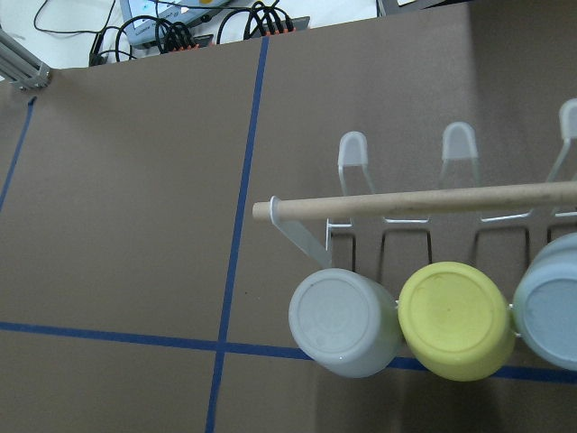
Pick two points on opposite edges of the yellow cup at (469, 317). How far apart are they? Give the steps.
Physical span ≈ 5.6 cm
Edge pixels: (404, 334), (507, 308)
Span in the image = √((507 - 404)² + (334 - 308)²) = 106 px
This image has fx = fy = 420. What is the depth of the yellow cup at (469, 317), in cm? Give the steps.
Distance = focal length · physical span / span in the image = 420 · 5.6 / 106 = 22.2 cm
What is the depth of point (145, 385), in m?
0.45
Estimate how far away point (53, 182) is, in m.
0.60
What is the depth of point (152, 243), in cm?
50.7
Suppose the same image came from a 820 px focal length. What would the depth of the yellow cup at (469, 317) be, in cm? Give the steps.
Distance = focal length · physical span / span in the image = 820 · 5.6 / 106 = 43.3 cm
